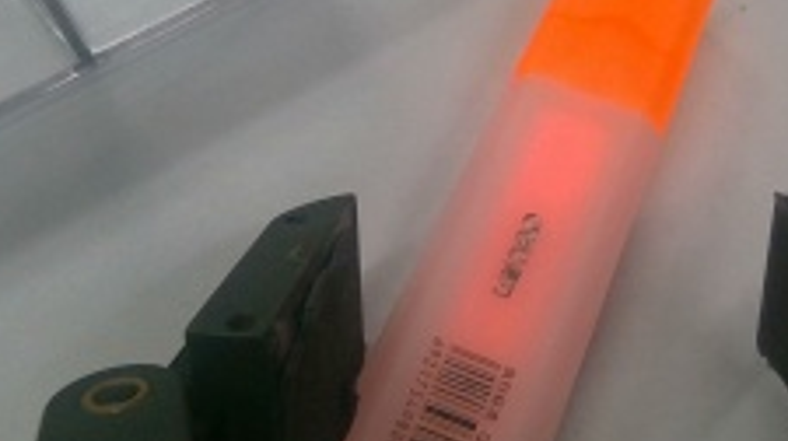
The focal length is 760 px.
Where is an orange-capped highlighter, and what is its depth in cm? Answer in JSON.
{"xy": [478, 351], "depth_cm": 9.2}
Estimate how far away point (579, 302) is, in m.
0.097
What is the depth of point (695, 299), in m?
0.113
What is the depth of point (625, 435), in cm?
10.3
